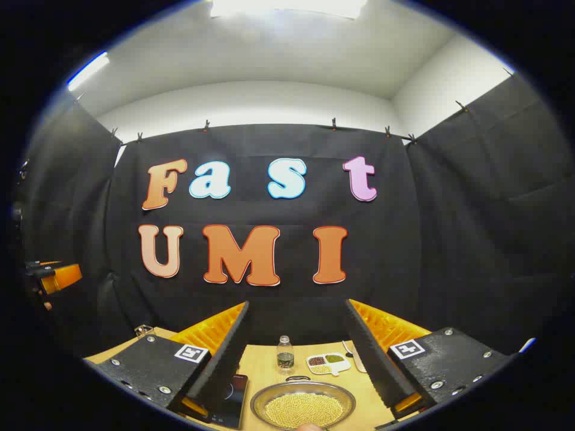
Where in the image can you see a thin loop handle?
[297, 378]

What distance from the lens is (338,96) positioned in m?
2.272

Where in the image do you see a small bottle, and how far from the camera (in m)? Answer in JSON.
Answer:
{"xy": [285, 353], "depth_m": 0.457}

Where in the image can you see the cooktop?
(230, 397)

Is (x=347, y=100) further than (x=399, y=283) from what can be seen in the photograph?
Yes

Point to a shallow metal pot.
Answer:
(303, 406)

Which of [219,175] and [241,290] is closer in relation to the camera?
[241,290]

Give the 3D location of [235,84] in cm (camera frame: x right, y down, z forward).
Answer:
(-72.6, -203.6, 195.3)

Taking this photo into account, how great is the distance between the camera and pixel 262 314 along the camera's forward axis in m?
0.755

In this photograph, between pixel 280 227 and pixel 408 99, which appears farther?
pixel 408 99

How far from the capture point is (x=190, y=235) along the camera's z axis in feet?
2.619

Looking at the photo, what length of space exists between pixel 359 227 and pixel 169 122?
215.9cm

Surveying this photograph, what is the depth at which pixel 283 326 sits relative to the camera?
2.450ft

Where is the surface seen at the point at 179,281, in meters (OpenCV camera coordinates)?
(-0.505, 0.341, 0.744)

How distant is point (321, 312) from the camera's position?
76.9cm

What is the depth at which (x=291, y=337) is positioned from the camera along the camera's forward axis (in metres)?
0.733

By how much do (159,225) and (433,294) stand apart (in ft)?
4.741

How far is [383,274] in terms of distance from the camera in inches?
32.27

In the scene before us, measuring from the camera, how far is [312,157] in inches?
37.71

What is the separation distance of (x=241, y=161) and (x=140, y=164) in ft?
2.050

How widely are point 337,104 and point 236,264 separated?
264.1cm
